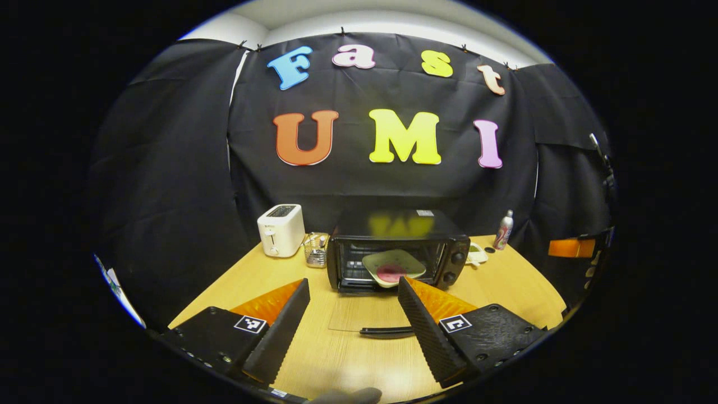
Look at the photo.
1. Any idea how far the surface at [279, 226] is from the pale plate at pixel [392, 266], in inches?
Estimated: 14.2 inches.
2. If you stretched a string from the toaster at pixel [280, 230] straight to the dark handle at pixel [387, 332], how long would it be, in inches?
Roughly 17.3 inches in a straight line.
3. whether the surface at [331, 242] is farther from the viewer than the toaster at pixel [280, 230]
No.
